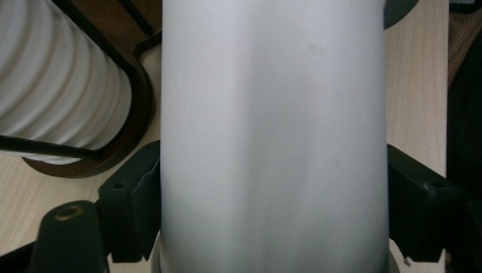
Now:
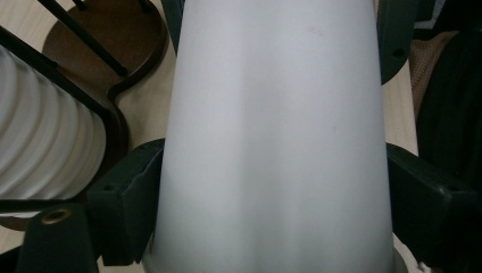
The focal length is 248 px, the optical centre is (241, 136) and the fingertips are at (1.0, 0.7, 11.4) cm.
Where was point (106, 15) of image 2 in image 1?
out of view
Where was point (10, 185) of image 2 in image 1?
[47, 129]
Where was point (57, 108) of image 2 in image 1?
[88, 59]
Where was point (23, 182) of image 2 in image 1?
[58, 127]
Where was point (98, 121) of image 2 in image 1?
[124, 76]
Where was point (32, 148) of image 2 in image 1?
[66, 95]
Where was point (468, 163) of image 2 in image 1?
out of view
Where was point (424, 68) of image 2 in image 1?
[461, 44]
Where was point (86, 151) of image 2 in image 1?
[114, 105]
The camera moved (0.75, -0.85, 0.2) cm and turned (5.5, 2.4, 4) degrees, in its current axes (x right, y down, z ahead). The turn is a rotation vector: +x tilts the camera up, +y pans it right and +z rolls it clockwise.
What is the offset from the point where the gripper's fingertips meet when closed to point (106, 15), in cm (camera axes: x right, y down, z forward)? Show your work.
In image 1: out of view, so can't triangulate
Estimated depth: about 22.0 cm
Right of the camera: about -12.1 cm
Down from the camera: about -10.9 cm
Offset = (right, down, depth) - fingertips = (-12.1, -10.9, 22.0) - (1.0, 0.7, 11.4) = (-13.1, -11.6, 10.6) cm
Between the fingers? no
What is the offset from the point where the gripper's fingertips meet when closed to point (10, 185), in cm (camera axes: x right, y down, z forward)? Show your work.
In image 1: (47, 129)
Lens distortion: small
With the camera's turn undone = (47, 129) rotated by (-5.5, -2.4, -4) degrees = (30, 167)
Disparity in x = 30 - 10 = 20 px
Pixels from centre = 30 - 241 = -211 px
Depth = (focal length * move right - pixels from centre * move ahead) / disparity = (248 * 0.75 - (-211) * 0.2) / 20 = (186 - (-42.2)) / 20 = 228.2 / 20 = 11.4 cm
Right of the camera = (x - centre x) * depth / focal length = (10 - 241) * 11.4 / 248 = -10.6 cm
Down from the camera = (y - centre y) * depth / focal length = (185 - 136) * 11.4 / 248 = 2.3 cm
Offset = (right, down, depth) - fingertips = (-10.6, 2.3, 11.4) - (1.0, 0.7, 11.4) = (-11.6, 1.6, 0.0) cm
Between the fingers? no
